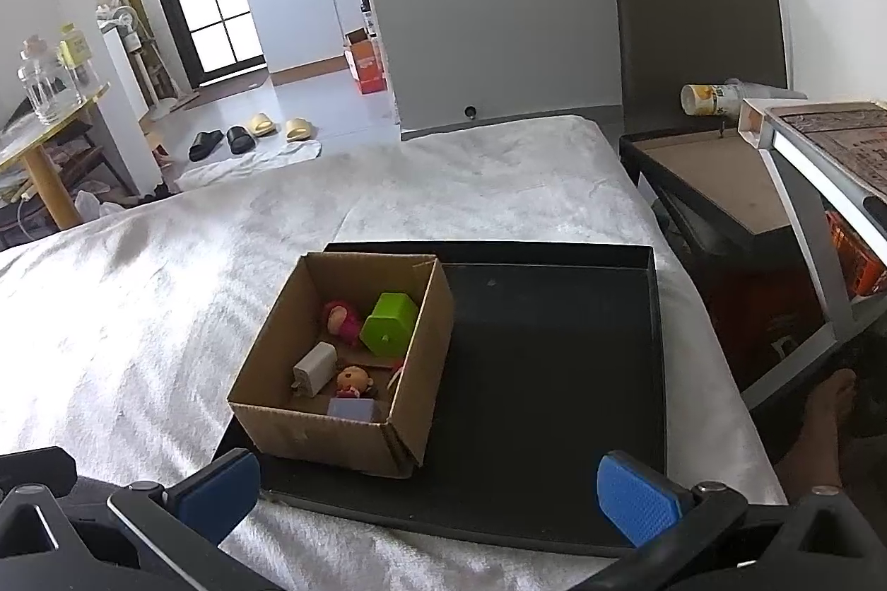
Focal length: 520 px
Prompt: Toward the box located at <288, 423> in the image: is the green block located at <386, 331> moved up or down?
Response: Down

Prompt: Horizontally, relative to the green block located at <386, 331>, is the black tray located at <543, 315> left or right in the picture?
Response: Right

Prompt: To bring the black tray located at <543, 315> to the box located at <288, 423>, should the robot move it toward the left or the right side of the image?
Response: Left

